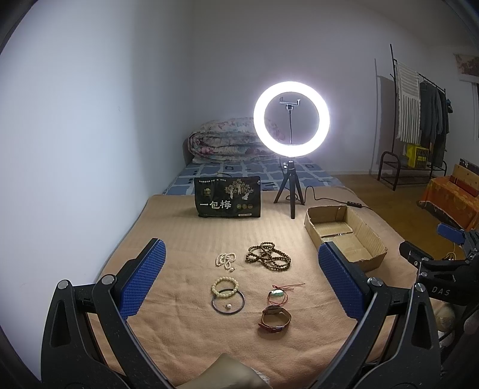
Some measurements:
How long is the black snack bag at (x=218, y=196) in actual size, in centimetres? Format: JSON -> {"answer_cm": 23.3}
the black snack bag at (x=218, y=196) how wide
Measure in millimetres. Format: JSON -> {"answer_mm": 144}
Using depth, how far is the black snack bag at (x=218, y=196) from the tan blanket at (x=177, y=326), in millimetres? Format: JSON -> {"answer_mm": 449}
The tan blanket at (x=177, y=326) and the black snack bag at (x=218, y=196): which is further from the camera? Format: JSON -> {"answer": "black snack bag"}
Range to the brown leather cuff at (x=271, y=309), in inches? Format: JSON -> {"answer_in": 11.9}
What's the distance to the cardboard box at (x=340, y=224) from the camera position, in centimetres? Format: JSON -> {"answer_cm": 55.9}
